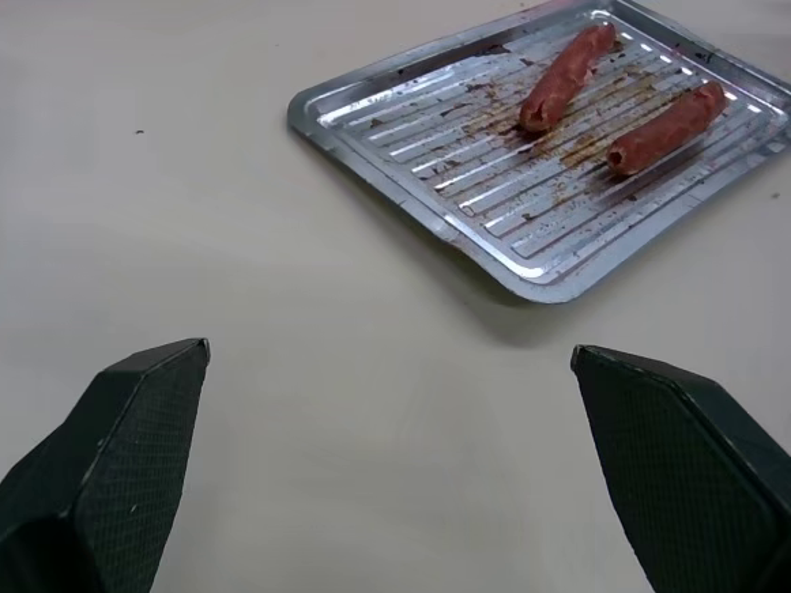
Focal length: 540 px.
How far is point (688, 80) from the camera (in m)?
0.28
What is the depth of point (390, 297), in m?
0.18
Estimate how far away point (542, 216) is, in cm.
20.4
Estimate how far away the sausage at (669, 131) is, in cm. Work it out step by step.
Real size ≈ 1.6 cm
Endpoints: (658, 116), (679, 146)
Size in the image = √((679 - 658)² + (146 - 116)²) = 37 px
Distance = focal length × real size / size in the image = 540 × 1.6 / 37 = 23.4 cm
